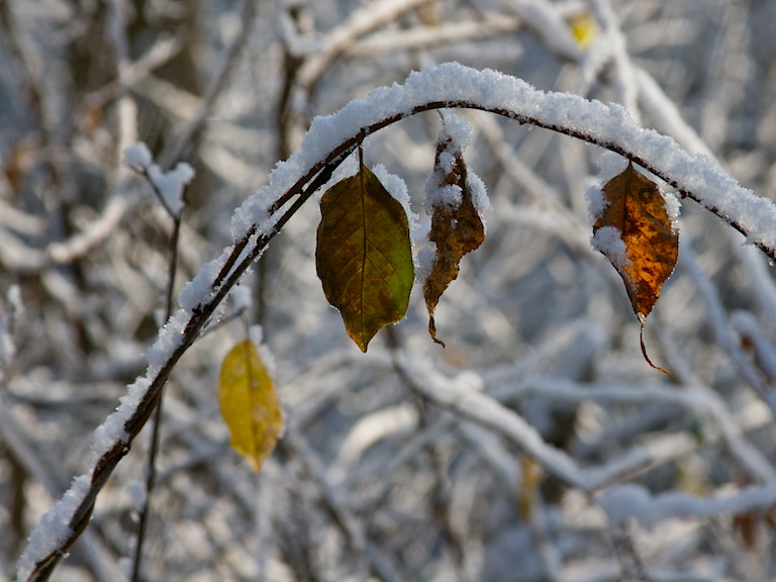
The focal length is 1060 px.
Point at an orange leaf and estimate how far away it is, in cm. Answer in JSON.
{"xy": [638, 239], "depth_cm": 34.0}
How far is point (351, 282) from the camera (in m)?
0.347
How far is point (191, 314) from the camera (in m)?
0.347
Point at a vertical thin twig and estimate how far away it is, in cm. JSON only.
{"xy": [158, 411], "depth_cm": 43.1}
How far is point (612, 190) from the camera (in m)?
0.341
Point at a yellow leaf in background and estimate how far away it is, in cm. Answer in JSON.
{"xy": [250, 404], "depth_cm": 44.5}
